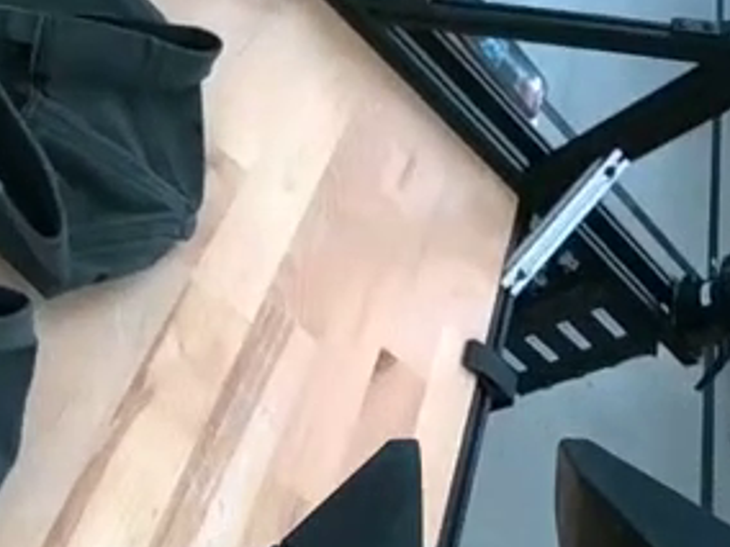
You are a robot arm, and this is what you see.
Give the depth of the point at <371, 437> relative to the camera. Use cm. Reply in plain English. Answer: The distance between the lens and the point at <371, 437> is 55.0 centimeters.
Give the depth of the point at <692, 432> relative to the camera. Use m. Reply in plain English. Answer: Looking through the camera, the point at <692, 432> is about 2.900 meters away.
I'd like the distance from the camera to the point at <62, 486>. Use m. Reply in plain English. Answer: From the lens, the point at <62, 486> is about 0.403 meters away.
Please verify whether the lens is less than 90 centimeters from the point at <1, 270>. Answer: yes
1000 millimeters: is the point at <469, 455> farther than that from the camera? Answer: no
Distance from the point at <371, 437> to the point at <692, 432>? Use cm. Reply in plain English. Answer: The estimated distance from the point at <371, 437> to the point at <692, 432> is 266.7 centimeters.
